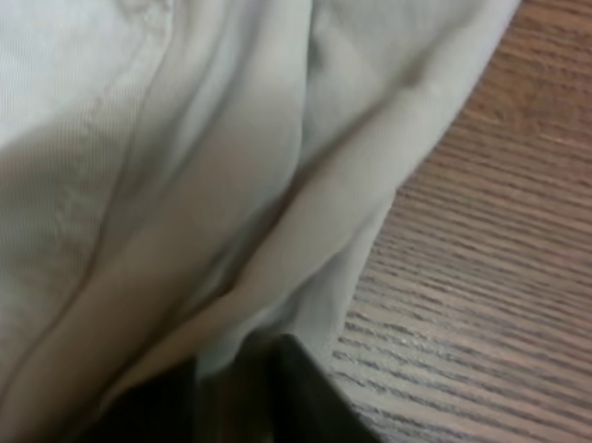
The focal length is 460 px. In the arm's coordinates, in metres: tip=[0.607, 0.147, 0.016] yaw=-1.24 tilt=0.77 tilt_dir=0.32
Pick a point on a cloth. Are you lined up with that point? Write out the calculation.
Cloth: pixel (117, 122)
Going straight down, the gripper lands at: (233, 353)
Offset right in the image ≈ -0.027 m
Offset up in the image ≈ 0.050 m
Image right, in the arm's axes = (cos(yaw), sin(yaw)) = (cos(-1.24), sin(-1.24)) = (0.325, -0.946)
Image up, in the arm's axes = (-sin(yaw), cos(yaw)) = (0.946, 0.325)
Move = offset right · image right + offset up · image up = -0.027 · (0.325, -0.946) + 0.050 · (0.946, 0.325) = (0.039, 0.042) m
Goal = tip + move = (0.607, 0.147) + (0.039, 0.042) = (0.646, 0.189) m
Length of the move = √(0.039² + 0.042²) = 0.057 m
Lined up (within 0.02 m)? 0.057 ≥ 0.02, so no
